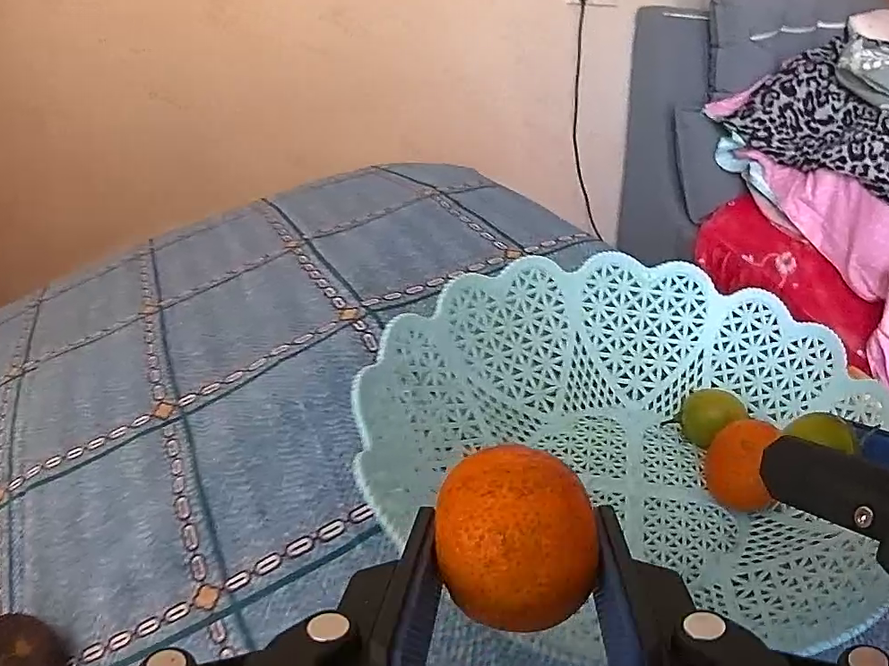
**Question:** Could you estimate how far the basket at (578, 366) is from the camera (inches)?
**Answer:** ~10.7 in.

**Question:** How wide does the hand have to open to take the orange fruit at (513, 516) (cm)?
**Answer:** ~3.1 cm.

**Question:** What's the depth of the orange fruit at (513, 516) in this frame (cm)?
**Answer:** ~9.7 cm.

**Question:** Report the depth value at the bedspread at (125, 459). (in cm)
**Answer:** ~23.9 cm.

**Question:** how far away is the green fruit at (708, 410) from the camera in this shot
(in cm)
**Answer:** ~23.2 cm.

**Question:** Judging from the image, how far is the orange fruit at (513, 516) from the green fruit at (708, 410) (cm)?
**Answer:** ~16.0 cm.

